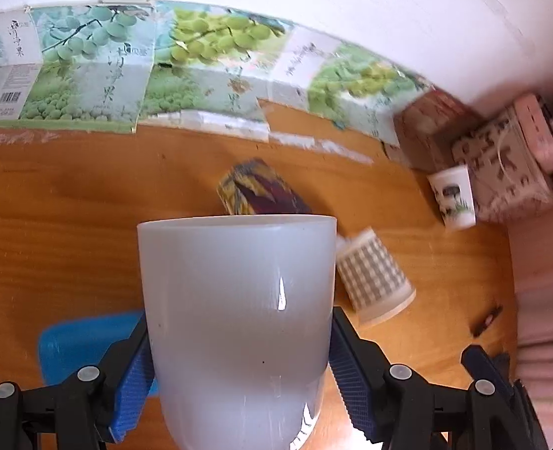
camera to the wooden table seen at (17, 239) distance pls
Reply in plain English. Answer: It's roughly 22.1 centimetres from the lens.
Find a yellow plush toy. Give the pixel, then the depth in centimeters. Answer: I don't see any yellow plush toy in this image.
Of the spot at pixel (145, 352) and the spot at pixel (44, 5), which has the smaller depth? Reply in plain English. Answer: The spot at pixel (145, 352), I think.
Could you tell me how far apart the spot at pixel (342, 430) and the spot at pixel (309, 22) really are? Reply in plain English. Answer: It's about 46.2 centimetres.
How far away does the white frosted plastic cup seen at (236, 339) sit from the point where this was shot? Reply in plain English. Answer: Depth: 7.2 centimetres.
